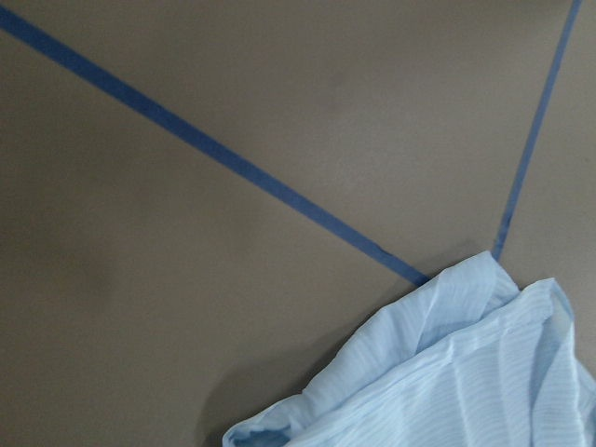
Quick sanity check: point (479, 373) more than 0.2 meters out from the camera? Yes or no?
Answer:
Yes
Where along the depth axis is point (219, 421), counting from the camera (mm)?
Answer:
Approx. 228 millimeters
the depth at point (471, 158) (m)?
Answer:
Approx. 0.323 meters
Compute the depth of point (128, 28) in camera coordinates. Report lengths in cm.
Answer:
Approx. 21.8 centimeters
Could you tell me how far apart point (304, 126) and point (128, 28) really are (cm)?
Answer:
Approx. 10.7 centimeters
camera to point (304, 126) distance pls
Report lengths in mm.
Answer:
Approx. 261 millimeters
